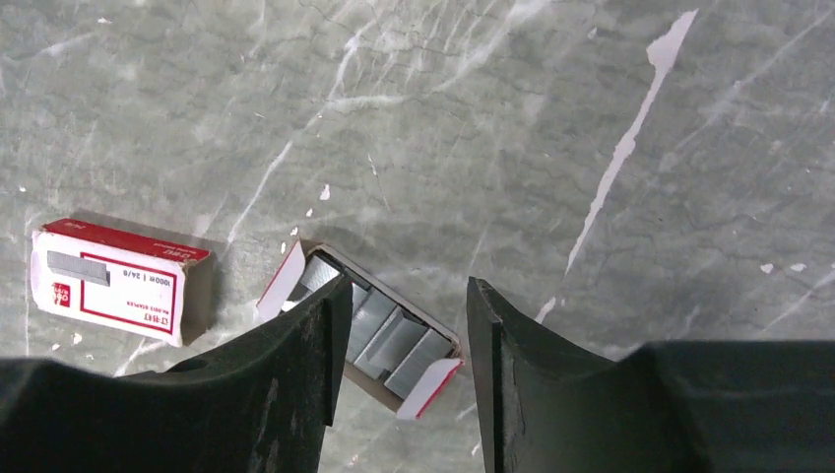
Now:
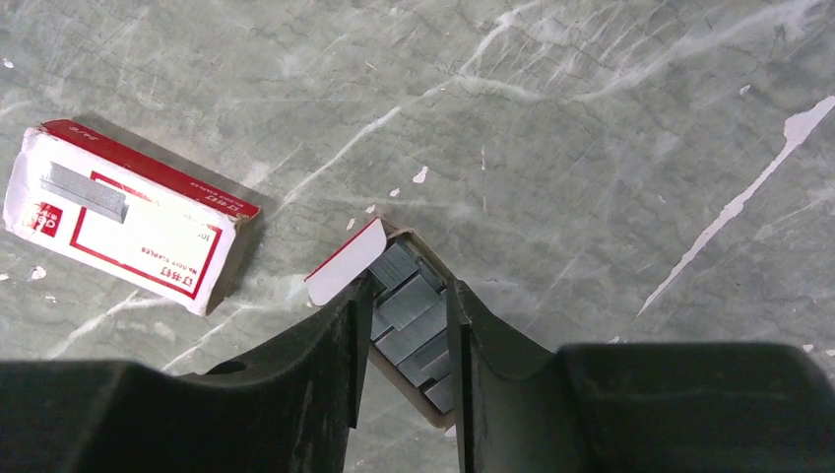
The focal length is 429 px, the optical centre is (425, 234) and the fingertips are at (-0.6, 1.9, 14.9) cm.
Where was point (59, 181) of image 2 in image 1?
[61, 264]
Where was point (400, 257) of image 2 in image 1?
[324, 268]
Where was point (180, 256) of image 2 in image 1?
[154, 302]
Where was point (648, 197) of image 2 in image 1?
[534, 158]
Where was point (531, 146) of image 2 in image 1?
[409, 142]
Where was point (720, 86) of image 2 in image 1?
[566, 38]
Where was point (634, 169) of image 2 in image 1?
[511, 137]
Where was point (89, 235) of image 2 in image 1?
[90, 300]
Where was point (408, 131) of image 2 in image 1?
[304, 159]
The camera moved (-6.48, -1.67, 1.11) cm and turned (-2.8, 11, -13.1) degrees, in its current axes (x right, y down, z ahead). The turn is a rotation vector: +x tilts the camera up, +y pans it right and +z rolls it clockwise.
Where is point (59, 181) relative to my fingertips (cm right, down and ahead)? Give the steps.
In image 1: (61, 264)
Lens distortion: small
Without the rotation = (61, 264) rotated by (2.8, -11, 13.1) degrees = (-105, 135)
Shift in x = -105 − 59 = -164 px
Pixels from centre = -105 − 425 = -530 px
Depth = (focal length × move right − pixels from centre × move ahead) / shift = (429 × (-6.48) − (-530) × 1.11) / (-164) = (-2779.92 − (-588.3)) / (-164) = -2191.62 / (-164) = 13.4 cm
Right of the camera ≈ -11.6 cm
Down from the camera ≈ -1.7 cm
Offset = (right, down, depth) − fingertips = (-11.6, -1.7, 13.4) − (-0.6, 1.9, 14.9) = (-11.0, -3.6, -1.5) cm
Would closing now pinch that exact spot? no
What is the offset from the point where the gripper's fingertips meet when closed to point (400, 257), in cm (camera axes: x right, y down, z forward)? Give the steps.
In image 1: (324, 268)
Lens distortion: small
Without the rotation = (324, 268) rotated by (2.8, -11, 13.1) degrees = (230, 214)
Shift in x = 230 − 400 = -170 px
Pixels from centre = 230 − 425 = -195 px
Depth = (focal length × move right − pixels from centre × move ahead) / shift = (429 × (-6.48) − (-195) × 1.11) / (-170) = (-2779.92 − (-216.45)) / (-170) = -2563.47 / (-170) = 15.1 cm
Right of the camera = (x − centre x) × depth / focal length = (400 − 425) × 15.1 / 429 = -0.9 cm
Down from the camera = (y − centre y) × depth / focal length = (257 − 234) × 15.1 / 429 = 0.8 cm
Offset = (right, down, depth) − fingertips = (-0.9, 0.8, 15.1) − (-0.6, 1.9, 14.9) = (-0.3, -1.1, 0.2) cm
Would closing now pinch that exact spot? maybe
